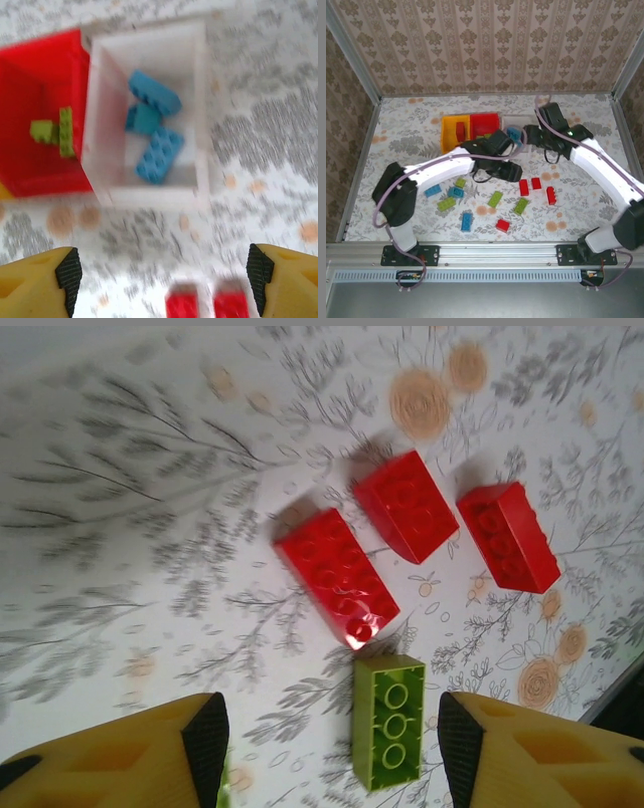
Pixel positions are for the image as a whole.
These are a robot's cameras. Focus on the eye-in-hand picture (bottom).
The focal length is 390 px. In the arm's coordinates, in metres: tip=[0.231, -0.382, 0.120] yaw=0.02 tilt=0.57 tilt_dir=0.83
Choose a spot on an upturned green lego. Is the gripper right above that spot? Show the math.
Upturned green lego: pixel (388, 720)
Where the gripper would land: (245, 631)
Offset right in the image: about 0.067 m
Offset up in the image: about -0.048 m
Image right, in the arm's axes = (cos(yaw), sin(yaw)) = (cos(0.02), sin(0.02)) = (1.000, 0.020)
Image up, in the arm's axes = (-sin(yaw), cos(yaw)) = (-0.020, 1.000)
Move = offset right * image right + offset up * image up = 0.067 * (1.000, 0.020) + (-0.048) * (-0.020, 1.000) = (0.068, -0.047) m
Goal = tip + move = (0.231, -0.382) + (0.068, -0.047) = (0.299, -0.429) m
Distance to move = sqrt(0.068^2 + (-0.047)^2) = 0.083 m
Lined up (within 0.02 m)? 0.083 >= 0.02, so no
